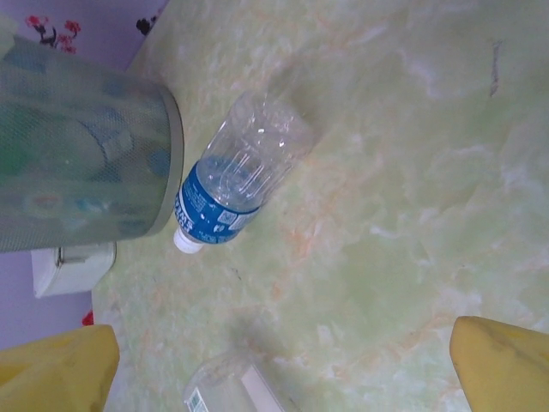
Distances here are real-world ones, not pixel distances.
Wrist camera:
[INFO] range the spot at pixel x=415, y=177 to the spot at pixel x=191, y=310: 29.1 centimeters
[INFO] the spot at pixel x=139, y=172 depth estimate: 36.4 centimeters
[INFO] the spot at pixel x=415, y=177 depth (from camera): 19.7 centimeters
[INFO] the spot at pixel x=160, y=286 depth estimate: 44.0 centimeters
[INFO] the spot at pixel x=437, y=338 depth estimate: 18.7 centimeters
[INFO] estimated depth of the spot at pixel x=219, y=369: 29.6 centimeters
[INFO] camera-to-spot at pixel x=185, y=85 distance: 39.9 centimeters
